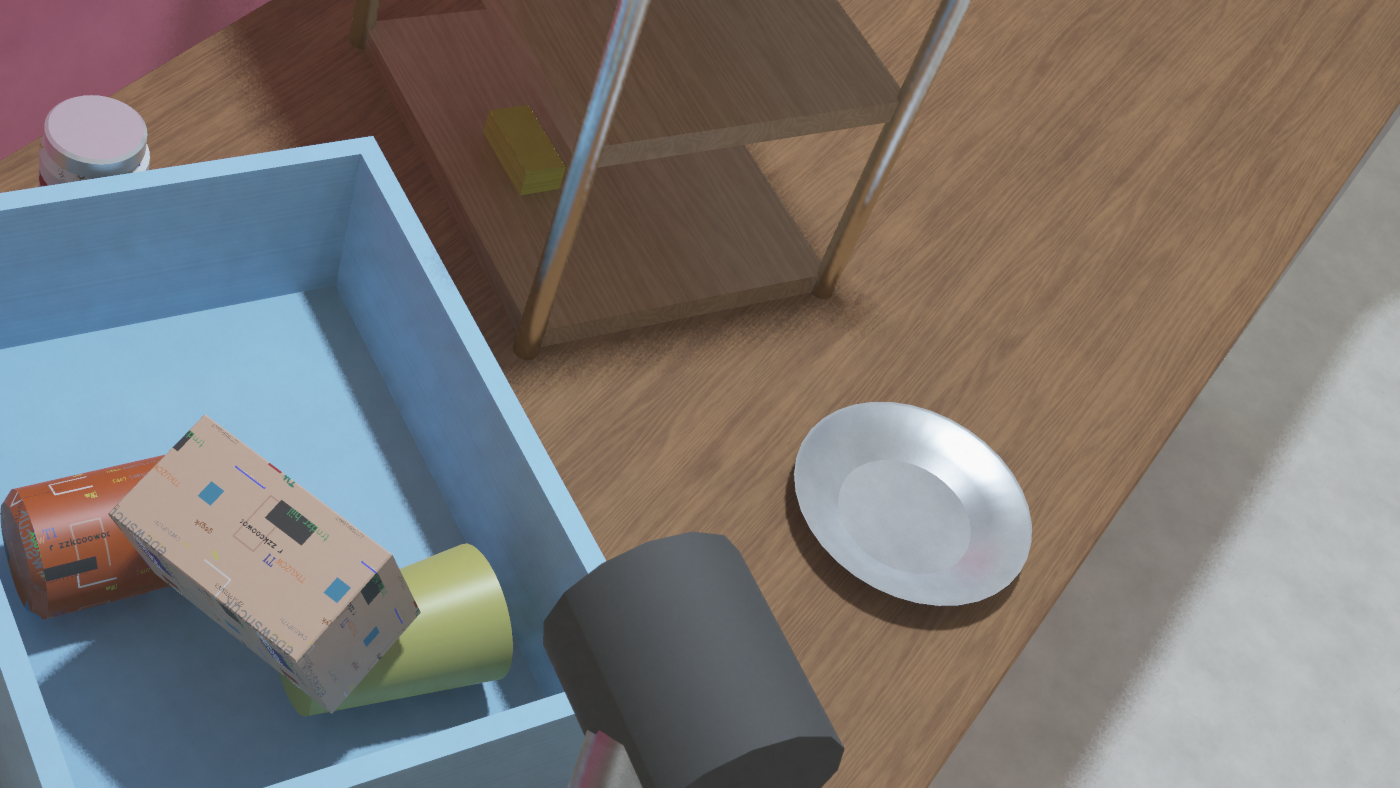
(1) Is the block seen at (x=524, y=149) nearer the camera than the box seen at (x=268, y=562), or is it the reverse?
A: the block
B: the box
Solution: B
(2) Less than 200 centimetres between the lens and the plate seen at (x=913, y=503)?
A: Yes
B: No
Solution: A
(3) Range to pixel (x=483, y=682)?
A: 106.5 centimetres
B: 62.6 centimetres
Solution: A
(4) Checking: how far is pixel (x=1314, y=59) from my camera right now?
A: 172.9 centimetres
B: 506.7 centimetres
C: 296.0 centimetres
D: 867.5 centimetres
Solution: A
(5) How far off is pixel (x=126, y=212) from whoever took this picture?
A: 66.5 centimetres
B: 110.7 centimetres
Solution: B
